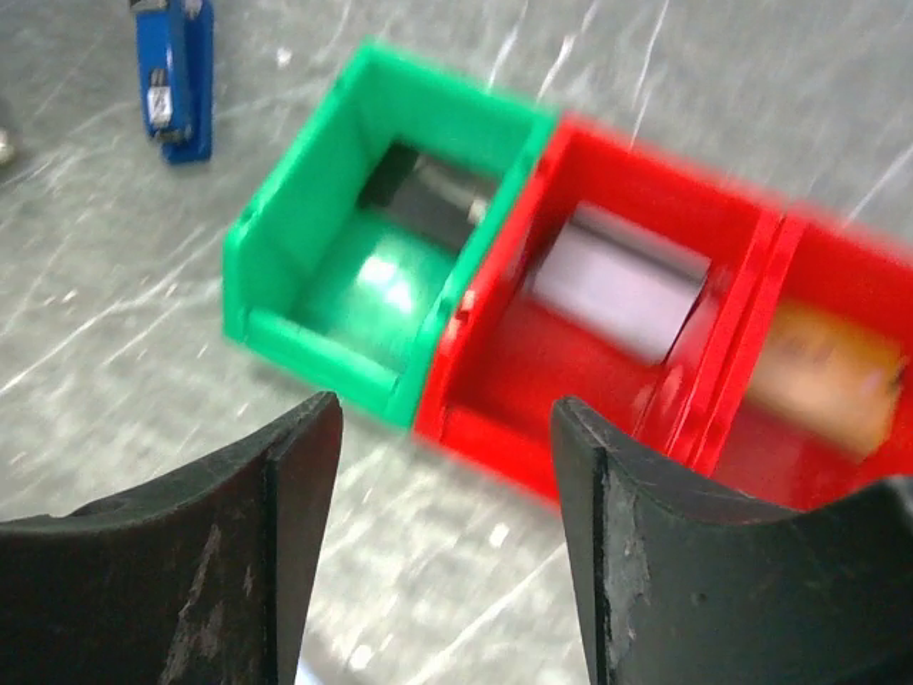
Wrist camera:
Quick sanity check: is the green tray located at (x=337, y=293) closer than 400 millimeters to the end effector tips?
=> Yes
